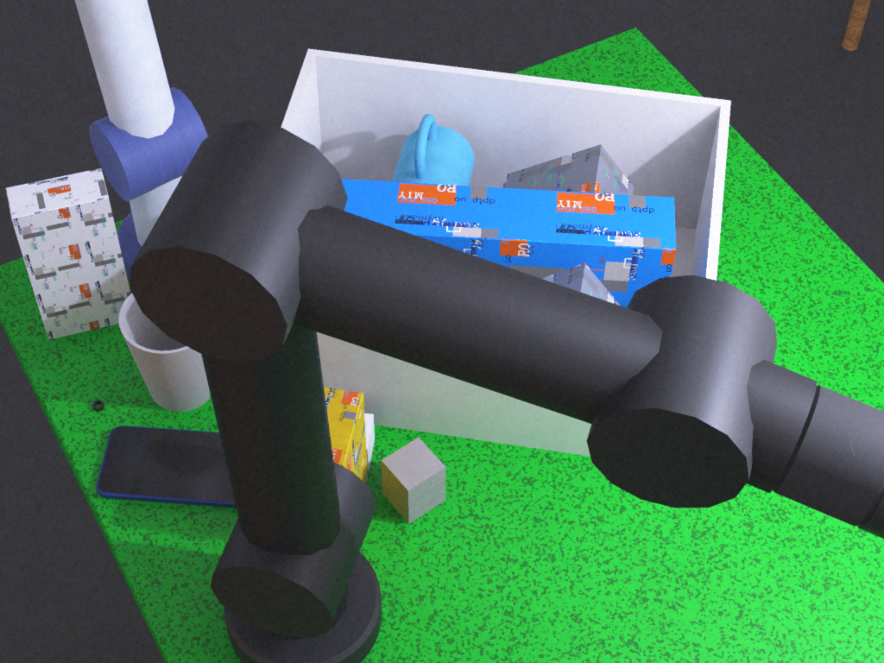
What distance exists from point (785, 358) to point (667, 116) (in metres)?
0.252

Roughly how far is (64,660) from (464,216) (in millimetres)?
1010

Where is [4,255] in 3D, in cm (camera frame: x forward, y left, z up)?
(242.9, 69.3, 12.1)

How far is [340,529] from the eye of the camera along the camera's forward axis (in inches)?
45.21

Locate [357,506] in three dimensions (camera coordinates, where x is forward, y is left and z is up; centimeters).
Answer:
(116.8, 6.4, -13.3)

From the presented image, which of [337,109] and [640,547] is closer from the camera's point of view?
[640,547]

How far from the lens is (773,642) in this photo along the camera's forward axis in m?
1.255

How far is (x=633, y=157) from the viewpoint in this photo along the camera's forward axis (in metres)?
1.480

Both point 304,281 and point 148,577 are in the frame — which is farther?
point 148,577

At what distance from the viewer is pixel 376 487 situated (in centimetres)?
134.7

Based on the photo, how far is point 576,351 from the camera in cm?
89.4

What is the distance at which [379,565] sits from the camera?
1298 millimetres

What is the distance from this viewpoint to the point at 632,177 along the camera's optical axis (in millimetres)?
1501

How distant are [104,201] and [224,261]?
1.734 feet

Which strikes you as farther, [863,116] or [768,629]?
[863,116]

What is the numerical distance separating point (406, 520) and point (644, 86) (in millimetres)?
612

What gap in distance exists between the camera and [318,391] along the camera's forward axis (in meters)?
1.009

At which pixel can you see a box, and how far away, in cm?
[71,251], 136.9 cm
